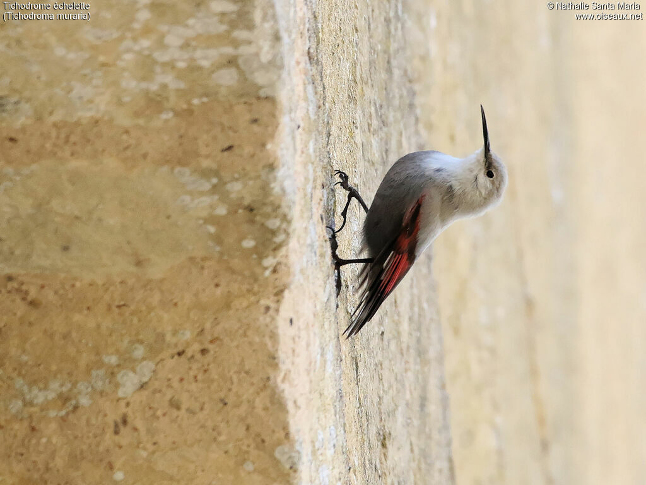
Q: Say the depth of the bird.
A: 0.476 m
Q: what's the real distance the spot at pixel (156,126) to the bird at (415,215)
A: 0.158 m
Q: Is it more than 0.2 m from the camera to the spot at pixel (32,369)? True or false?
A: true
